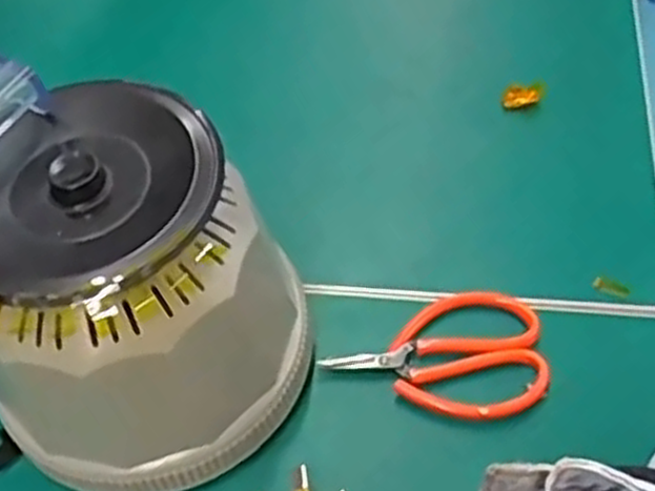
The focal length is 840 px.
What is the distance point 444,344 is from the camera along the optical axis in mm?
438

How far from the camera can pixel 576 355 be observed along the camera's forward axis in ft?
1.416

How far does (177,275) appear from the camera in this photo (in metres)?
0.339

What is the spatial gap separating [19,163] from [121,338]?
0.297 feet

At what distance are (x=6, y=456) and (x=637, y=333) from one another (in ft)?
1.081

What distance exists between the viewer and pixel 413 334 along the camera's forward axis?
44.0 centimetres

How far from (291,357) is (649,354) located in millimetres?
187

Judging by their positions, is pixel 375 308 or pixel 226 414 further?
pixel 375 308

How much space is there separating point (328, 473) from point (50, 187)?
197 mm

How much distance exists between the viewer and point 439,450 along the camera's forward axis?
422 mm

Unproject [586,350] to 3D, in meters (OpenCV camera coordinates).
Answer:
(0.135, 0.055, 0.435)

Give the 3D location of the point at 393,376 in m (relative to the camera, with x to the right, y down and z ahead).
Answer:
(0.034, 0.068, 0.430)

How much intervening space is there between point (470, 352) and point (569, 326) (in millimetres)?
56

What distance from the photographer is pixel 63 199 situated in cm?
34.1

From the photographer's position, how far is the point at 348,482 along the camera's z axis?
423mm

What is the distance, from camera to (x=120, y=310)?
331 mm

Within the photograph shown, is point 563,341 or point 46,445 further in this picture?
point 563,341

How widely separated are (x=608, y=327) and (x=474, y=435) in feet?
0.307

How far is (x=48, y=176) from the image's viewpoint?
0.340m

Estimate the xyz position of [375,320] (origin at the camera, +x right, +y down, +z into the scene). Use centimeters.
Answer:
(2.7, 4.2, 47.0)

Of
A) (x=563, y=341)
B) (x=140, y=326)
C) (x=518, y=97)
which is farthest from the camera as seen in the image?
(x=518, y=97)

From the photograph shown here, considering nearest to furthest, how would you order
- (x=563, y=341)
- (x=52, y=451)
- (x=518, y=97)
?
(x=52, y=451)
(x=563, y=341)
(x=518, y=97)

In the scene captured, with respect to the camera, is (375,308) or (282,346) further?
(375,308)
